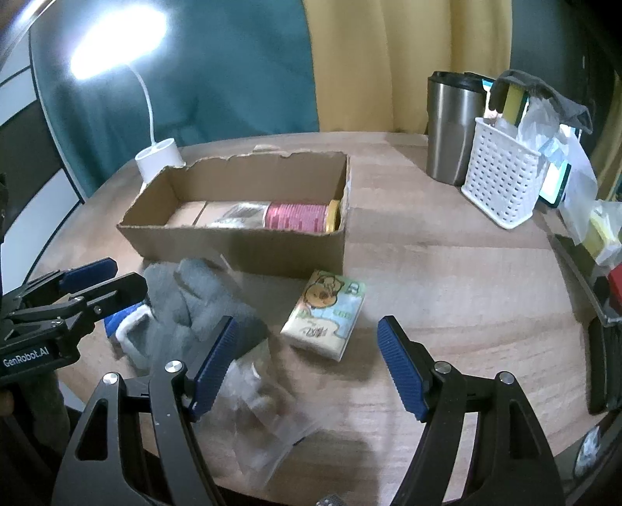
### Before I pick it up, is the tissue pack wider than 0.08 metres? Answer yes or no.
no

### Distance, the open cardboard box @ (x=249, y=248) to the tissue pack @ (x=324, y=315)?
0.085 metres

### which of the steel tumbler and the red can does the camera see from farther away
the steel tumbler

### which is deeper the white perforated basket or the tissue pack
the white perforated basket

